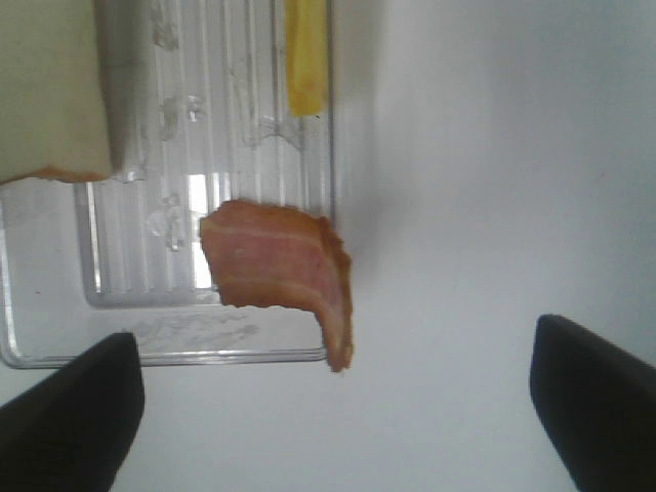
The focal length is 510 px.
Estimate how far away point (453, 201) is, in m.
0.239
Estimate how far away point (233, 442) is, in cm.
25.9
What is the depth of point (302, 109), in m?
0.227
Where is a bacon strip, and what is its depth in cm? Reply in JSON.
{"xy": [272, 255], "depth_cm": 23.9}
